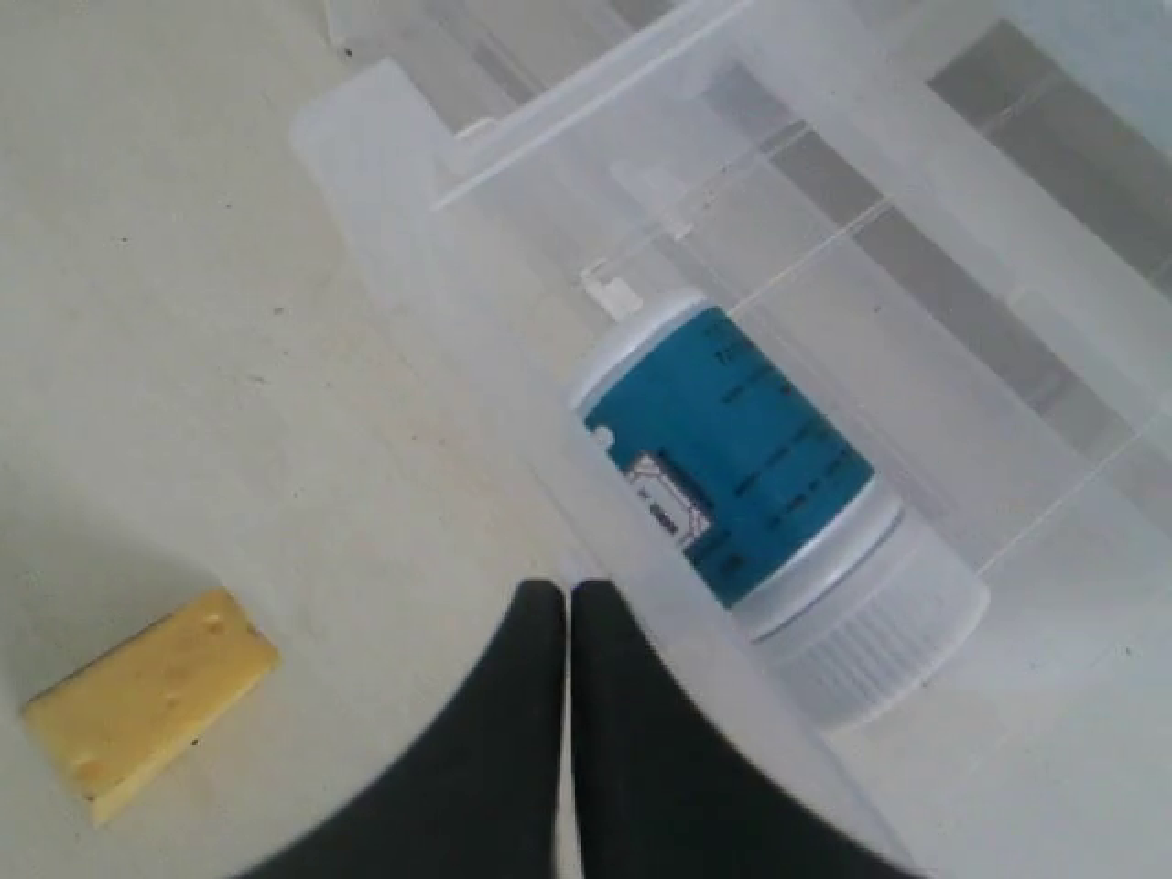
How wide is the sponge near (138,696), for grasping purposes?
39 mm

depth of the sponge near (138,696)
269 mm

